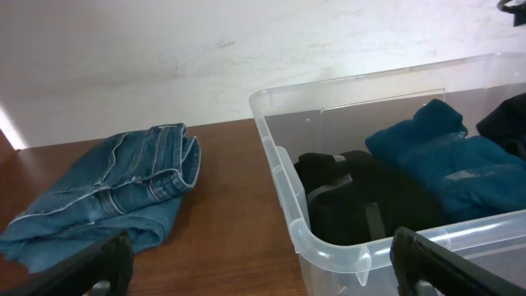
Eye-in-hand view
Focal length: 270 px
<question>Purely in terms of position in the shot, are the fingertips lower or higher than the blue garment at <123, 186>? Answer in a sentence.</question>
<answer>The fingertips are lower in the shot.</answer>
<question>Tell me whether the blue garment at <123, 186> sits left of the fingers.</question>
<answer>Yes</answer>
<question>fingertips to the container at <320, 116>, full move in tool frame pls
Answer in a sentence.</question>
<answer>In the end effector's frame, the offset from the fingertips to the container at <320, 116> is 8.2 centimetres to the right, 5.5 centimetres down and 29.5 centimetres forward.</answer>
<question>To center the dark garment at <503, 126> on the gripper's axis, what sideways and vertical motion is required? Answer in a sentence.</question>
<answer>The sideways and vertical offset from the gripper's axis to the dark garment at <503, 126> is 28.6 centimetres to the right and 4.3 centimetres down.</answer>
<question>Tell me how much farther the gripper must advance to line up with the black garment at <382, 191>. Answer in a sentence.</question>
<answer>Moving straight along its axis, the tool tip reaches the level of the black garment at <382, 191> after 15.1 centimetres.</answer>
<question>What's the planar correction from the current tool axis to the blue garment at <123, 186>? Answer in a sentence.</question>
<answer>To center the blue garment at <123, 186> on the tool axis, the gripper moves 16.9 centimetres to the left and 11.0 centimetres down.</answer>
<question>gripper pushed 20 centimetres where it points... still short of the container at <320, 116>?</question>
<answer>Yes</answer>
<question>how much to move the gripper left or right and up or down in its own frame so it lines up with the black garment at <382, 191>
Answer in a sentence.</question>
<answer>To line the gripper up with the black garment at <382, 191> in its own frame, it should move 12.0 centimetres to the right and 8.5 centimetres down.</answer>
